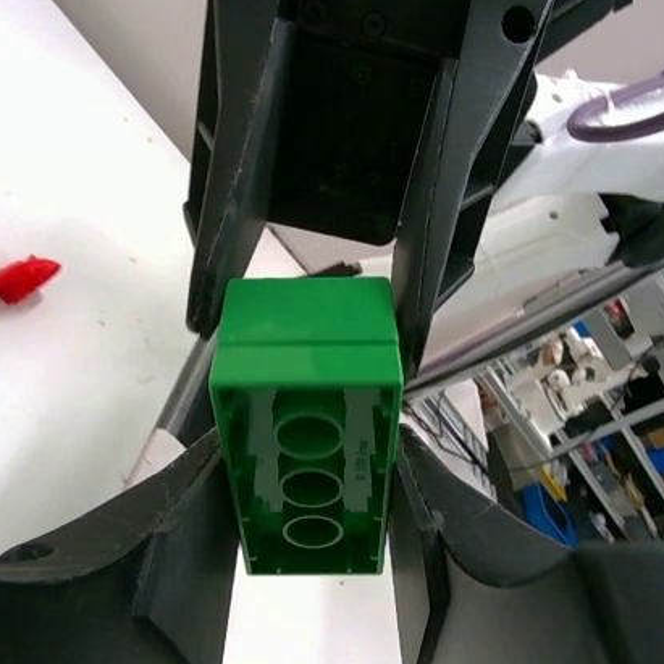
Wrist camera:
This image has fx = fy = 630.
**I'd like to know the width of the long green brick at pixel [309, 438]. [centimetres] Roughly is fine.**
Probably around 3 cm.

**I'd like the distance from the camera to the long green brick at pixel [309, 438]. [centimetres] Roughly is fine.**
Somewhere near 12 cm.

